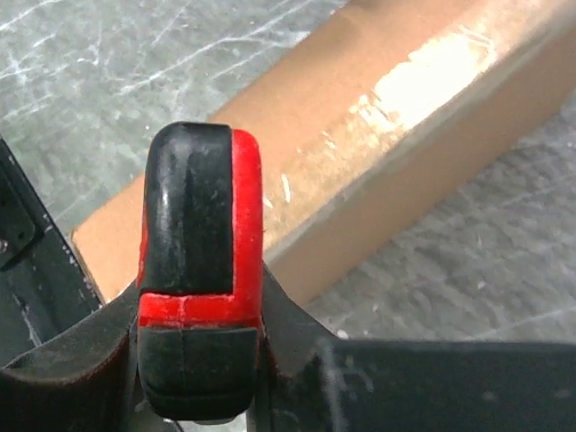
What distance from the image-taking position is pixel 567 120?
0.347 meters

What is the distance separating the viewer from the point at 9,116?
1.495 feet

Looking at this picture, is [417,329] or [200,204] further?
[417,329]

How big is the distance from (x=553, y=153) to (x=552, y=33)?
18.5 centimetres

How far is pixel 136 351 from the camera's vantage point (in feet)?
0.268

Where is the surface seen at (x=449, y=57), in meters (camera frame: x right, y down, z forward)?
(0.056, -0.055, 0.178)

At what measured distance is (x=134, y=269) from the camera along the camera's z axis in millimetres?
181

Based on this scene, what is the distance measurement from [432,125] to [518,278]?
19.6cm

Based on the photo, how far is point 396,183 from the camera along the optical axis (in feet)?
0.688

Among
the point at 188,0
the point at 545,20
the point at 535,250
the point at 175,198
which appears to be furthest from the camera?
the point at 188,0

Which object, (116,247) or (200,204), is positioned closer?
(200,204)

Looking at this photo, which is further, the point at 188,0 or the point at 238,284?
the point at 188,0

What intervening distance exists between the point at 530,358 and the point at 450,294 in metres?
0.318

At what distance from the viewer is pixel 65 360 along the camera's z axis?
0.071 metres

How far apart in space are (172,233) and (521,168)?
32.8cm

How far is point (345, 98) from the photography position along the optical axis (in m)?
0.183

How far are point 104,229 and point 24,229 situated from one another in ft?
0.883

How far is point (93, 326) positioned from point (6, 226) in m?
0.390

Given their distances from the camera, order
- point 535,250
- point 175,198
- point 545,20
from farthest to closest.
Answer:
point 535,250, point 545,20, point 175,198

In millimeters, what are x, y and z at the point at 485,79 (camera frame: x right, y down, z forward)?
(67, -47, 176)

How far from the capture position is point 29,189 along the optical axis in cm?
42.7

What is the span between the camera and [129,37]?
44.3cm

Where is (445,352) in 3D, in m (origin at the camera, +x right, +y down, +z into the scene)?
(0.010, 0.009, 0.035)
